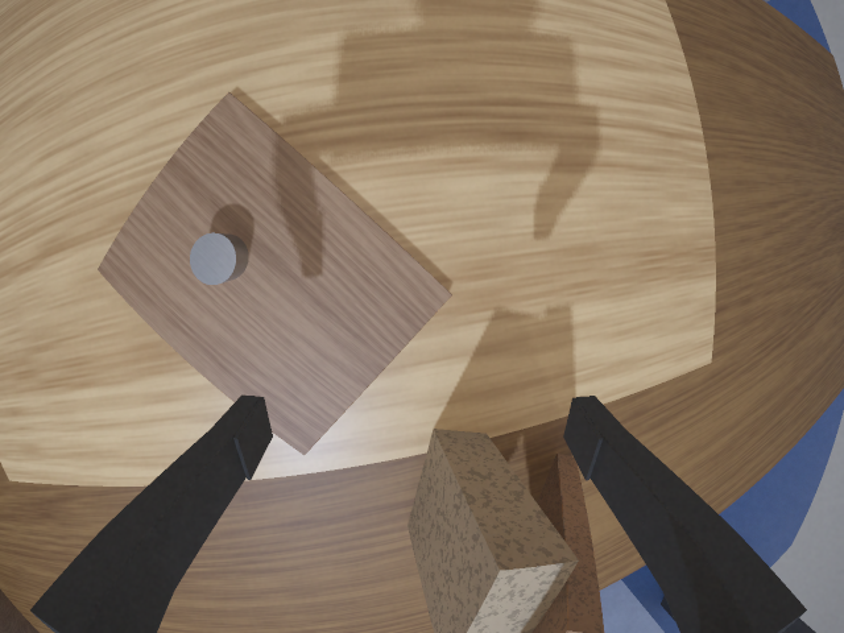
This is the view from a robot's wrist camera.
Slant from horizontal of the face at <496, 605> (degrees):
0
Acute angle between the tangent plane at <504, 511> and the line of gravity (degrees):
0
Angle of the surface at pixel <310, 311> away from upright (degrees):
90
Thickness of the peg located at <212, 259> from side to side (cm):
2.4
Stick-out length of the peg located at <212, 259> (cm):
2.1
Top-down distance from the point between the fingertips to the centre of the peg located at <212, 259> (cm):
9.8
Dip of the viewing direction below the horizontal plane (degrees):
75
